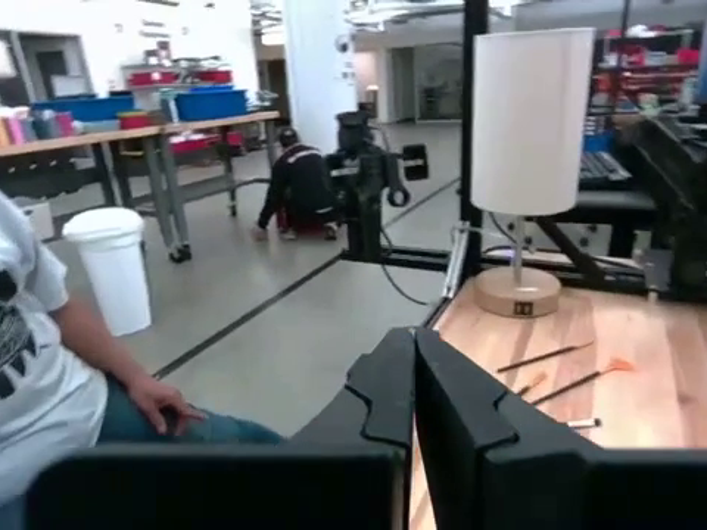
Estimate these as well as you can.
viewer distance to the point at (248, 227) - 14.9 ft
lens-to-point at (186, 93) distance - 12.0 ft
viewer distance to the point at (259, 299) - 9.8 ft
